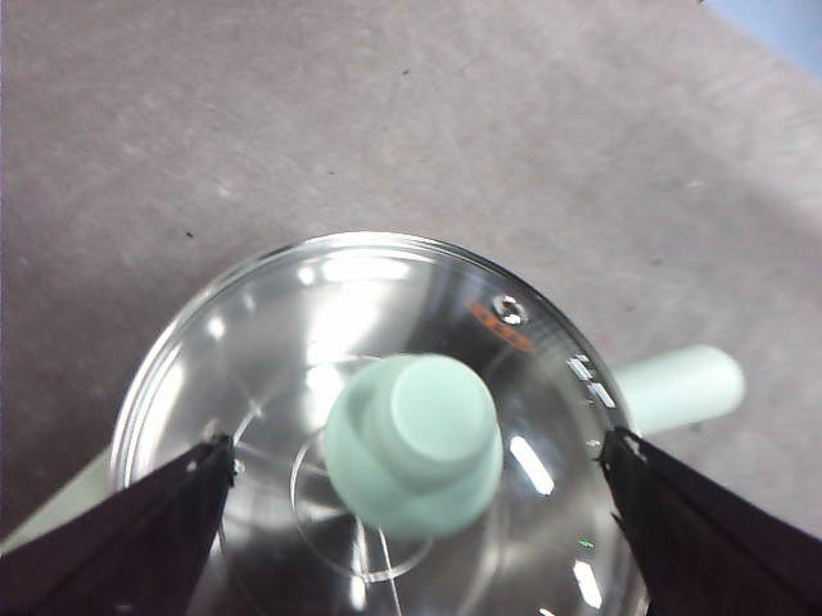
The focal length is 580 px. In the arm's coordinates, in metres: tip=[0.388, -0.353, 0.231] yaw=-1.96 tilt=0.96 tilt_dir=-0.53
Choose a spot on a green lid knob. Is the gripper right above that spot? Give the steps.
Green lid knob: pixel (414, 443)
Spot straight below the gripper: (413, 471)
Gap right in the image ≈ -0.001 m
Gap up in the image ≈ 0.005 m
Image right, in the arm's axes = (cos(yaw), sin(yaw)) = (cos(-1.96), sin(-1.96)) = (-0.379, -0.925)
Image up, in the arm's axes = (-sin(yaw), cos(yaw)) = (0.925, -0.379)
Move = gap right × image right + gap up × image up = -0.001 × (-0.379, -0.925) + 0.005 × (0.925, -0.379) = (0.005, -0.001) m
New position = tip + move = (0.388, -0.353) + (0.005, -0.001) = (0.393, -0.354) m
Distance to move = √(0.005² + (-0.001)²) = 0.005 m
Lined up (within 0.02 m)? 0.005 < 0.02, so yes
